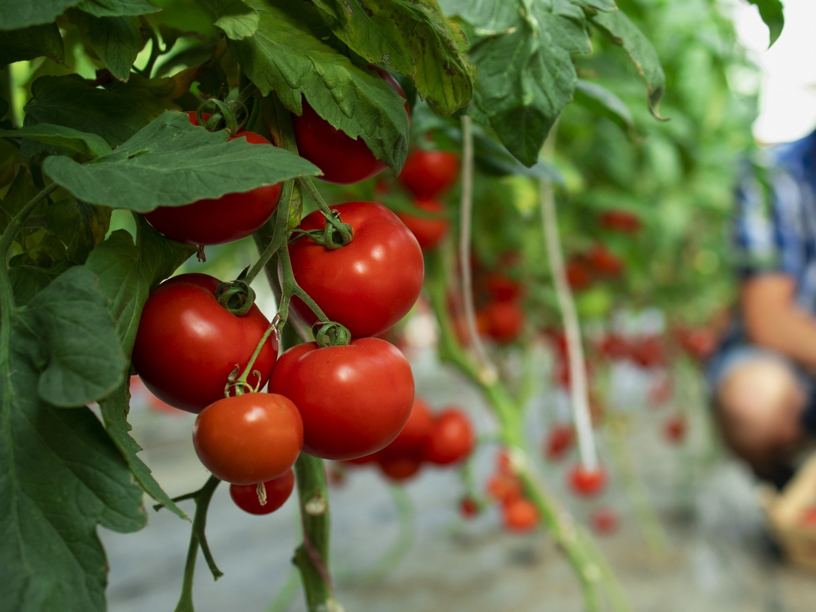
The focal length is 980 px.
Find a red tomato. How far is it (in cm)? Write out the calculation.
Pixel: (196, 342)
Opposite edges: (137, 333), (275, 356)
Size in the image = √((275 - 137)² + (356 - 333)²) = 140 px
True size ≈ 8.3 cm
Depth = focal length · true size / size in the image = 980 · 8.3 / 140 = 58.1 cm
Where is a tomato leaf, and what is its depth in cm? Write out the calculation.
Pixel: (174, 165)
Opposite edges: (49, 176), (312, 165)
Size in the image = √((312 - 49)² + (176 - 165)²) = 263 px
True size ≈ 15.0 cm
Depth = focal length · true size / size in the image = 980 · 15.0 / 263 = 55.9 cm
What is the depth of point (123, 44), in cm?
59.6
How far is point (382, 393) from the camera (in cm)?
59.1
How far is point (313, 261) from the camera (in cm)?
60.2
